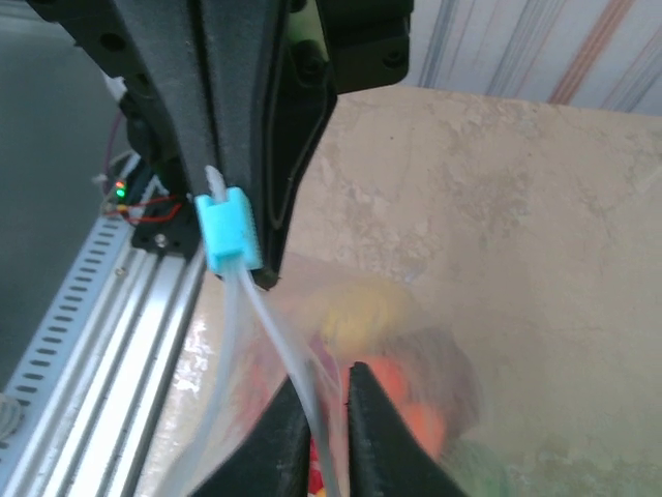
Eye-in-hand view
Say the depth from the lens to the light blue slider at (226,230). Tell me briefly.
Roughly 3.1 inches.
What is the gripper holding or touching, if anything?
A light blue slider on a clear bag
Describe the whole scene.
A black gripper reaches down over a clear plastic bag with red, orange, yellow and green things inside, and it has hold of the bag's light blue slider. The bag is on a beige, speckled surface, with metal rails and a small device with lit red and green lights on the left. A striped surface is visible at the top right.
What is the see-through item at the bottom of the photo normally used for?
It is a plastic bag, used for storing or carrying things.
